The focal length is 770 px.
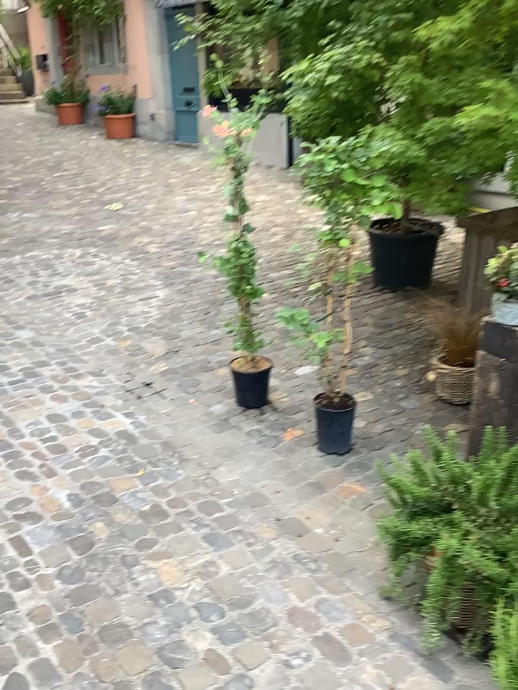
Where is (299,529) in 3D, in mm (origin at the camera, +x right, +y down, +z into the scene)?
(143, 644, 2690)

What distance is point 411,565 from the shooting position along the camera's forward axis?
2227mm

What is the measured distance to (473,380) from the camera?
257cm

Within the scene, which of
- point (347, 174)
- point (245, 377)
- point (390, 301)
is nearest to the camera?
point (347, 174)

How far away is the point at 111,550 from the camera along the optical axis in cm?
252

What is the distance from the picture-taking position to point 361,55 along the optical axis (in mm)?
3787

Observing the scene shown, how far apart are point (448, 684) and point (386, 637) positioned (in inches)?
8.6

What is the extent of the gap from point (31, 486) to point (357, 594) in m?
1.30

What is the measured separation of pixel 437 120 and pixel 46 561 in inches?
92.1

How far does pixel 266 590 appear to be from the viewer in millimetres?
2351

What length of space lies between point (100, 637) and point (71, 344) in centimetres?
244

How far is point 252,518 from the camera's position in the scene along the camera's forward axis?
2745 mm

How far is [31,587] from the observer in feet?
7.67

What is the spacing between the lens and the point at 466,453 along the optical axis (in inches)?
108

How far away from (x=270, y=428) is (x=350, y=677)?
1.51 m

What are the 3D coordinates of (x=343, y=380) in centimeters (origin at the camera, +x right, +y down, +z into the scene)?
(43, 18, 389)

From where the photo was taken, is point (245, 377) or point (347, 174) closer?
point (347, 174)

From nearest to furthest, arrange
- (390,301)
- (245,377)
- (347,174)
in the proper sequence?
(347,174) < (245,377) < (390,301)

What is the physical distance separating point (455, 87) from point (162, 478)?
2.22 m

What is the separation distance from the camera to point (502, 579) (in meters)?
2.09

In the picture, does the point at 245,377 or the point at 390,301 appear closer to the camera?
the point at 245,377

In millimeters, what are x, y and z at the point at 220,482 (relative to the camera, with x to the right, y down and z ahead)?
(-150, 530, 2978)
